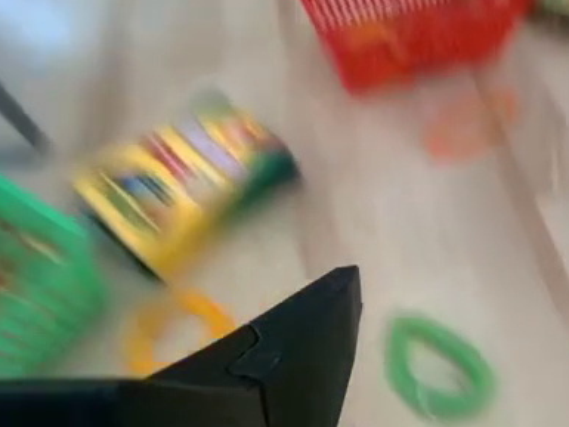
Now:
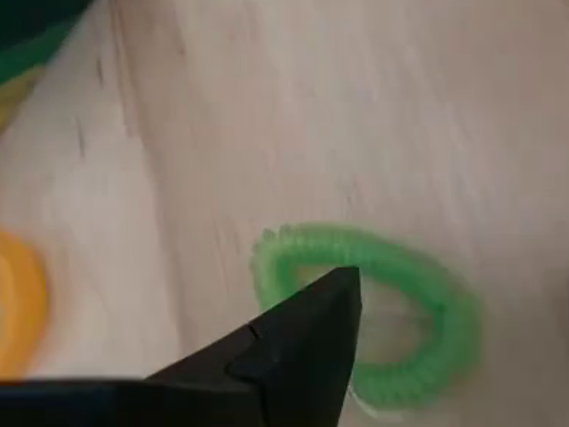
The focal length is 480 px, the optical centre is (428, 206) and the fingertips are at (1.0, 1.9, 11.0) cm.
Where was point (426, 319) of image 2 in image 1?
[467, 378]
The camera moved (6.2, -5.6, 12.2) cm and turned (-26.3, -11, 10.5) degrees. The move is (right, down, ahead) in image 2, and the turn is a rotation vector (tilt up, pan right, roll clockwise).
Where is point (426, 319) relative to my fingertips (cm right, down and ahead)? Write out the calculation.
Match in image 1: (467, 378)
Lens distortion: small
Without the rotation = (467, 378) rotated by (26.3, 11, -10.5) degrees = (570, 135)
Shift in y = 135 - 319 = -184 px
Pixels from centre = 135 - 206 = -71 px
Depth = (focal length · move down - pixels from centre · move ahead) / shift = (480 · (-5.6) - (-71) · 12.2) / (-184) = (-2688 - (-866.2)) / (-184) = -1821.8 / (-184) = 9.9 cm
Right of the camera = (x - centre x) · depth / focal length = (426 - 428) · 9.9 / 480 = 0.0 cm
Down from the camera = (y - centre y) · depth / focal length = (319 - 206) · 9.9 / 480 = 2.3 cm
Offset = (right, down, depth) - fingertips = (0.0, 2.3, 9.9) - (1.0, 1.9, 11.0) = (-1.0, 0.4, -1.1) cm
If I closed now, would that point be between the fingertips? yes
